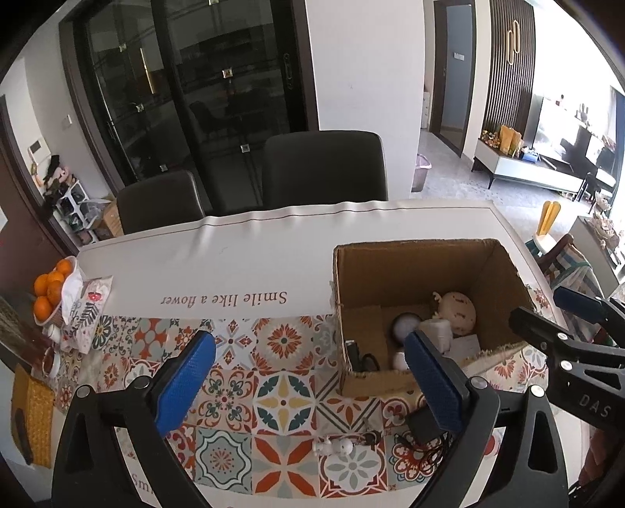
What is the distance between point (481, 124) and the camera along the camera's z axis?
1644mm

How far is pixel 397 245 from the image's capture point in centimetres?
26.9

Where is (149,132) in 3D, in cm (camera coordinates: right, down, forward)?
(-108.7, -90.5, 117.3)

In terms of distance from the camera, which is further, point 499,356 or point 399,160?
point 399,160

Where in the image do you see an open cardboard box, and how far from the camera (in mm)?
[414,254], 278 mm

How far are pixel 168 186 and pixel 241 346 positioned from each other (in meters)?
0.528

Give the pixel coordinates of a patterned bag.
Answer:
[84,309]

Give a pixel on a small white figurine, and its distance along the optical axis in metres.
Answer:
[336, 446], 0.236 metres

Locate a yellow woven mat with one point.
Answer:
[33, 414]

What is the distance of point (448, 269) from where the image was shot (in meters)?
0.299

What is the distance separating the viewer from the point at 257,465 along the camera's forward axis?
239 mm

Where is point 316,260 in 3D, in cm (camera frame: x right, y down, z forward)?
(1.3, -1.1, 46.5)

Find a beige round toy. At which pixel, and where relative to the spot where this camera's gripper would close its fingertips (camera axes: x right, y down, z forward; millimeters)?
[457, 313], offset (218, 35, 171)

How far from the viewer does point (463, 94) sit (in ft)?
7.122

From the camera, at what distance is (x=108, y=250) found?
0.577 m

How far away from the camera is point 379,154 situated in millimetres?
641

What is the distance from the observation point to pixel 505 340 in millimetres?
232

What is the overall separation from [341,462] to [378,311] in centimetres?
23.5

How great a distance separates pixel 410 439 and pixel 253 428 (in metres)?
0.219

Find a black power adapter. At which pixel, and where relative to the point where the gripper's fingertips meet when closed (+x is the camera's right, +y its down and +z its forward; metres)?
(424, 424), offset (0.146, 0.167, 0.100)

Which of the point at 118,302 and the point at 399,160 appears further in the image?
the point at 399,160

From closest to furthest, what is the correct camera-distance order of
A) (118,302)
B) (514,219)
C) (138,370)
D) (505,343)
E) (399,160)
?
(505,343) → (138,370) → (118,302) → (399,160) → (514,219)

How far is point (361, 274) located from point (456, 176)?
2.372 meters
